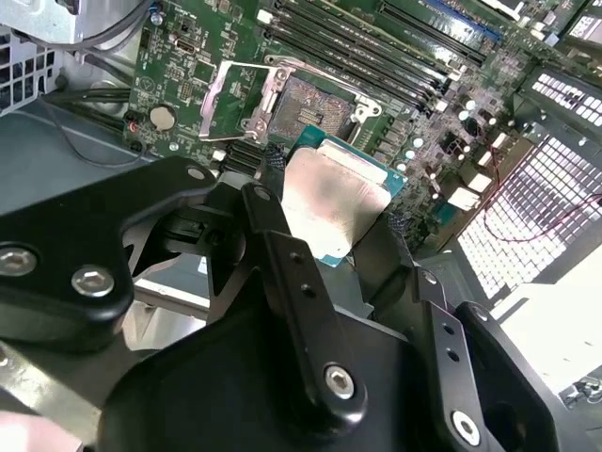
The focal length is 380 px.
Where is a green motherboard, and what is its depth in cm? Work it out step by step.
Location: (412, 80)
Edge pixels: (129, 123), (513, 123)
Apparent size = 513 - 129 = 384 px
Real size ~ 31.4 cm
Distance = focal length * real size / apparent size = 380 * 31.4 / 384 = 31.1 cm
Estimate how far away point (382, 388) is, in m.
0.073
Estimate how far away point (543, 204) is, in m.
0.261
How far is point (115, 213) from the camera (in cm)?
7.6
